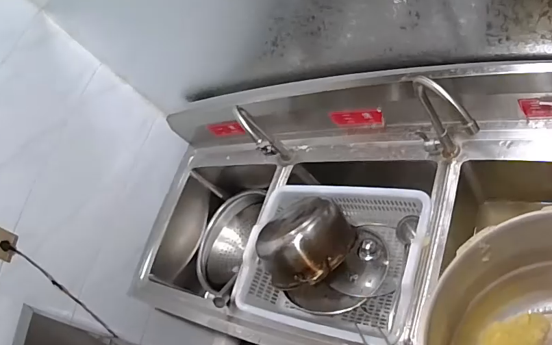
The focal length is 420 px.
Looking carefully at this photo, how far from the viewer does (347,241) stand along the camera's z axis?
2.972 feet

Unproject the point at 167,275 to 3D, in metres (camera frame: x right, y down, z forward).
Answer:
(-0.418, 0.375, 1.520)

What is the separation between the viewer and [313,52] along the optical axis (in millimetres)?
1007

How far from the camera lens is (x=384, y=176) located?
0.929m

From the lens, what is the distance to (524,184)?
0.784 m

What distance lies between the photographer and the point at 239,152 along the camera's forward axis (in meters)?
1.305

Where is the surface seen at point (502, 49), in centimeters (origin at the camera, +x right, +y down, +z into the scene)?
(41.5, -24.4, 68.9)

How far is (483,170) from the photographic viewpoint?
32.14 inches

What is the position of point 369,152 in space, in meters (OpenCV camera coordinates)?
(0.220, -0.049, 0.976)

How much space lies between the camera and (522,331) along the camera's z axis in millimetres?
553

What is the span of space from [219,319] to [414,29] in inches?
31.84

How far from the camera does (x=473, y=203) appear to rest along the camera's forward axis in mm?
921

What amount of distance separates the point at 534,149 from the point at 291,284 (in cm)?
58.5

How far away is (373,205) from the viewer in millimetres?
938
